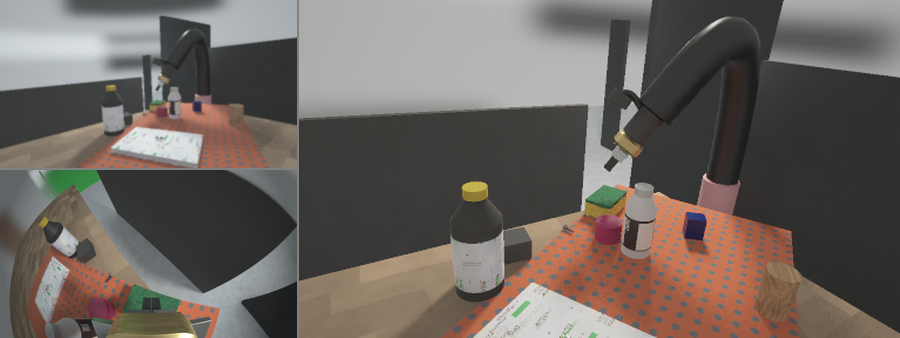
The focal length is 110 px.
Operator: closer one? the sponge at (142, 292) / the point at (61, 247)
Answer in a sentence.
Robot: The sponge at (142, 292) sits closer.
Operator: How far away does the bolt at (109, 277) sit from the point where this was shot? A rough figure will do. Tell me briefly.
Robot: 225 millimetres.
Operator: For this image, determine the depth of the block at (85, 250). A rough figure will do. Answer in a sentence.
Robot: Its depth is about 241 millimetres.
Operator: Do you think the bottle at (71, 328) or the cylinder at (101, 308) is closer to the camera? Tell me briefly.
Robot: The bottle, by the look of it.
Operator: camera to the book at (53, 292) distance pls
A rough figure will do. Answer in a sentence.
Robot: The depth is 224 millimetres.
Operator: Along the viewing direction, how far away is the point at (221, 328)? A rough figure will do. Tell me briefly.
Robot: Roughly 709 millimetres from the viewpoint.
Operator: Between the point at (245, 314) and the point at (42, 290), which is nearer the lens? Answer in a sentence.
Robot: The point at (42, 290) is the nearer one.
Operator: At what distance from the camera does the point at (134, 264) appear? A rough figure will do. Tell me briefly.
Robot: Around 1224 millimetres.
